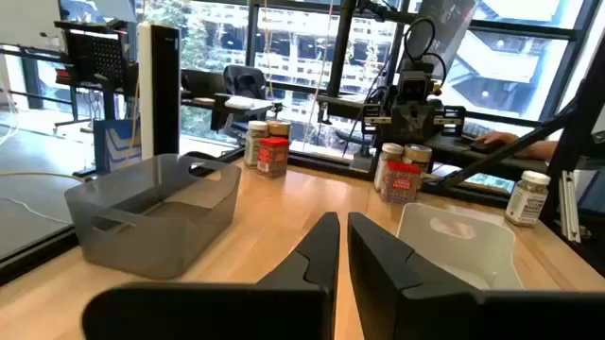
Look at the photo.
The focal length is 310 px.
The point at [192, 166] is 6.6cm above the tabletop.
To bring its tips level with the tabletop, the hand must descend 19.6cm.
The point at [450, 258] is 2.0cm above the tabletop.
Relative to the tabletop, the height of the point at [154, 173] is 6.2cm.
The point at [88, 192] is 7.4cm above the tabletop.
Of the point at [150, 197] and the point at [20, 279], the point at [150, 197] is higher.
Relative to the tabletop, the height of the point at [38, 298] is 0.0cm.
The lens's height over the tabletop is 25.0cm.
